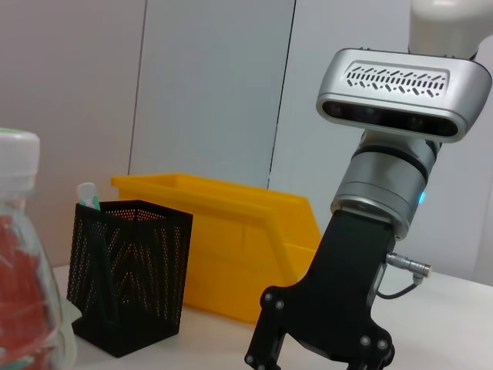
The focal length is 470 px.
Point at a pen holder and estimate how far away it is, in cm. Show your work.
Pixel: (127, 273)
Edges: (69, 273), (184, 284)
Size in the image = √((184 − 69)² + (284 − 273)²) = 116 px
Real size ≈ 9.7 cm
Distance from the camera = focal length × real size / size in the image = 470 × 9.7 / 116 = 39.3 cm
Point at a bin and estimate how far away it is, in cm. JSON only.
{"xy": [246, 247], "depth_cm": 45.6}
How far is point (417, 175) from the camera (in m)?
0.303
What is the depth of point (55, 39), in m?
0.505
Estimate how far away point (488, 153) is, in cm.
79.6
